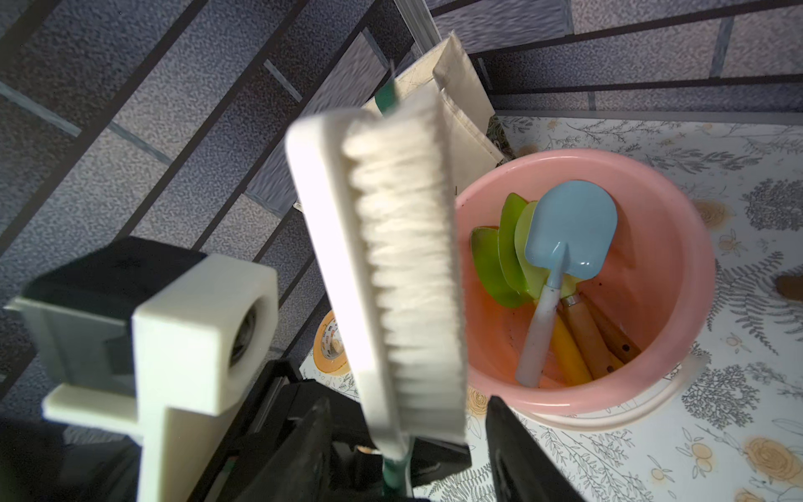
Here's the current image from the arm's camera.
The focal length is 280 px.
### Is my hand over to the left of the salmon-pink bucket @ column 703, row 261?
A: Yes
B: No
A: Yes

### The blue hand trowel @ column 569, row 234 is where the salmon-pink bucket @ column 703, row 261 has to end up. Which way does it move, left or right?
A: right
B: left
B: left

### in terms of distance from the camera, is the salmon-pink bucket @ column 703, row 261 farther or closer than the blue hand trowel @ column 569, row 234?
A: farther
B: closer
B: closer

